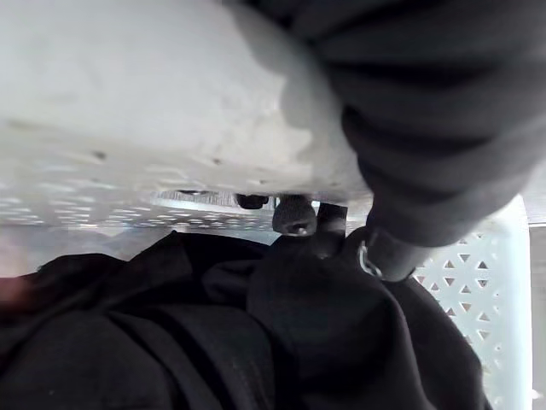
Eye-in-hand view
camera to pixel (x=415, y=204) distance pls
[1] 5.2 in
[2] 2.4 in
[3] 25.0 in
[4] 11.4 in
2
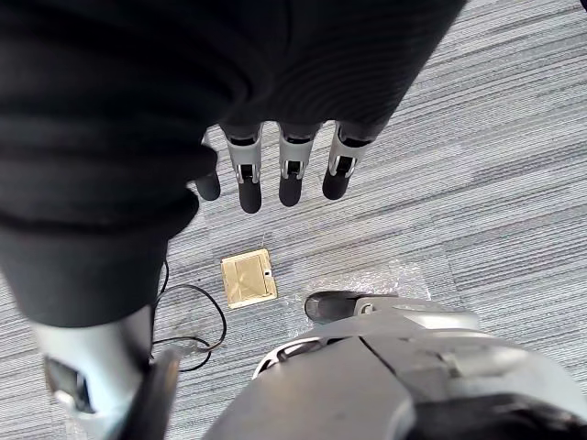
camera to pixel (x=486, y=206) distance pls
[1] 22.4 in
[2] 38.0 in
1
